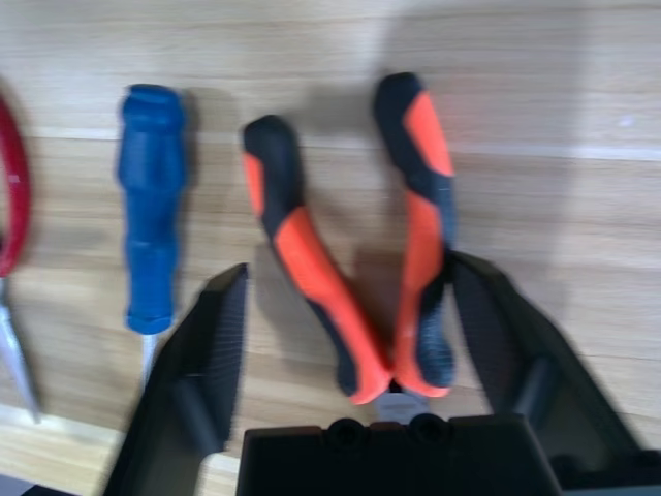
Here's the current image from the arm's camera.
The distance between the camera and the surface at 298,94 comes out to 11.9 cm.
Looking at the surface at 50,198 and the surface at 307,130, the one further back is the surface at 50,198.
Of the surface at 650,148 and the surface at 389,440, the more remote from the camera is the surface at 650,148.
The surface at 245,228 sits 14.2 cm from the camera.
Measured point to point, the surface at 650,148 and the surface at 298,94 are 9.4 cm apart.
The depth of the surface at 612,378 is 13.0 cm.
